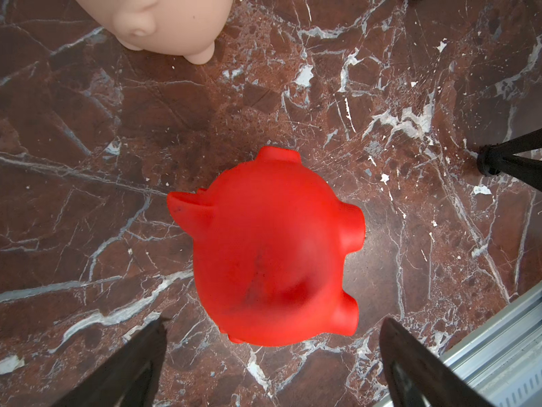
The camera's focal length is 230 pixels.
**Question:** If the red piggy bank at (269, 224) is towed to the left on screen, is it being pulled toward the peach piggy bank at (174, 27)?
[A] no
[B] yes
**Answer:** B

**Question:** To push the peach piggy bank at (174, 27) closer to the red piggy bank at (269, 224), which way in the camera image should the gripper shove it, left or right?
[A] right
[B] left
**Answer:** A

